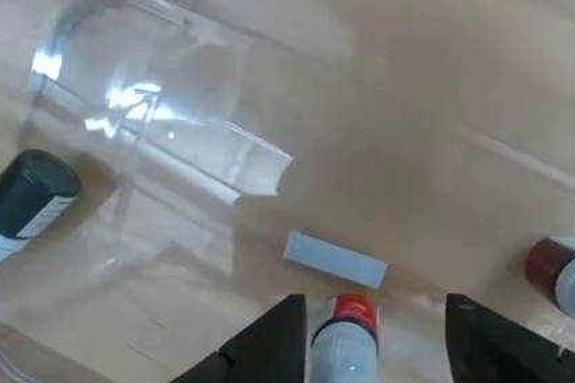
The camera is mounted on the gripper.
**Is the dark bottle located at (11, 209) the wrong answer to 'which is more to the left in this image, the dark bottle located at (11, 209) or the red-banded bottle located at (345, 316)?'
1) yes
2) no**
2) no

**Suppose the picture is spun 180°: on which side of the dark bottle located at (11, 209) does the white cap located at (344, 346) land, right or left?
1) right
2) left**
2) left

